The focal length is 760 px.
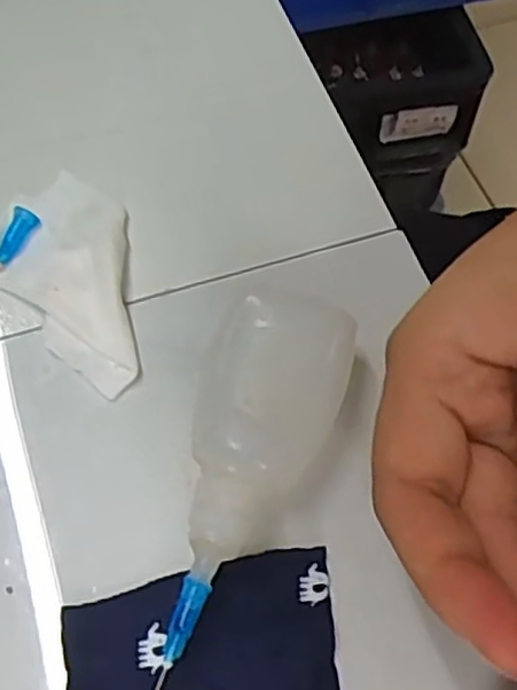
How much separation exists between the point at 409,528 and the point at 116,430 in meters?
0.08

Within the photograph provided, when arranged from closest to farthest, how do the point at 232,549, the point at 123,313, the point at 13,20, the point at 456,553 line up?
1. the point at 456,553
2. the point at 232,549
3. the point at 123,313
4. the point at 13,20

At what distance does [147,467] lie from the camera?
7.68 inches

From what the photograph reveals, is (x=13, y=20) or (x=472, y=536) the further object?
(x=13, y=20)

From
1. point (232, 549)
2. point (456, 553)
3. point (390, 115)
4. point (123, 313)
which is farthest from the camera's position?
point (390, 115)

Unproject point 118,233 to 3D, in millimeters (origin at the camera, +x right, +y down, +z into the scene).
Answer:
(-40, -32, 219)

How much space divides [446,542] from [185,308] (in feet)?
0.34

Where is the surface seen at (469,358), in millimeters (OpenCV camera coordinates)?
(45, 3, 163)

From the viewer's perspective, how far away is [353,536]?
18.9 centimetres

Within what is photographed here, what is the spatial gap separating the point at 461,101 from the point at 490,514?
802mm

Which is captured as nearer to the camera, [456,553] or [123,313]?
[456,553]

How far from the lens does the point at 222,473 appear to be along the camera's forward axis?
0.18m

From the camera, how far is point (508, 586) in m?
0.14

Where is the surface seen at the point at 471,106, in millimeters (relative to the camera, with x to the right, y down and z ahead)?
(248, -278, 880)

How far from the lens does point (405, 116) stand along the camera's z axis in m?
0.87

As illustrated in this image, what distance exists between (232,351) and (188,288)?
4.1cm

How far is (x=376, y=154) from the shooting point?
2.930ft

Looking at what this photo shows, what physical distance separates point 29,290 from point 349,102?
69.1 centimetres

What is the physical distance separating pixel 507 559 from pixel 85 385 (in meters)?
0.11

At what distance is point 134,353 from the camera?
20.7cm

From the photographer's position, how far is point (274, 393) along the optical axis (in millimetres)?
182

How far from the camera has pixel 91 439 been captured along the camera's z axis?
198 millimetres

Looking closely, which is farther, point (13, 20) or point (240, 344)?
point (13, 20)
